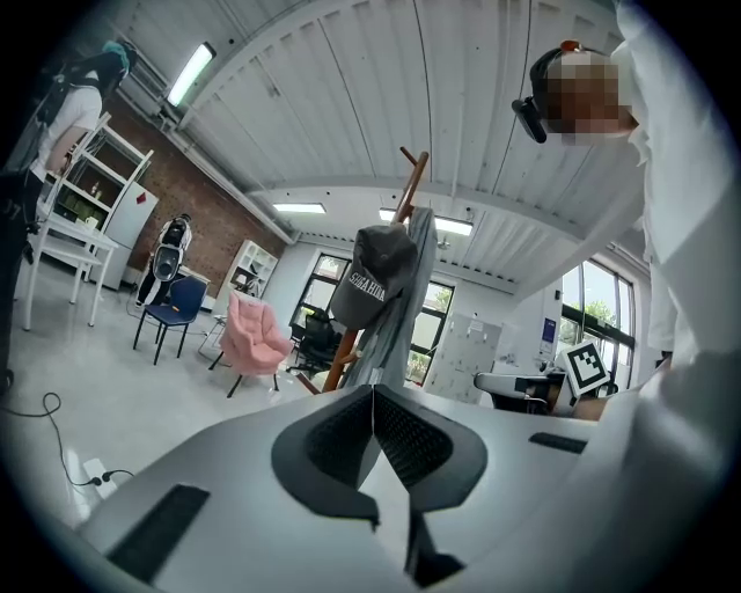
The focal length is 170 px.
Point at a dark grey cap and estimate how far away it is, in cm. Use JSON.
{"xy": [384, 254], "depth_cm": 37.0}
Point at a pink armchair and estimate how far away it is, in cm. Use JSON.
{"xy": [250, 349], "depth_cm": 129.4}
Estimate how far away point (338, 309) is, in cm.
41.2
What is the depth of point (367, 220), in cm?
312.9
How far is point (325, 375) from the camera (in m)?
1.71
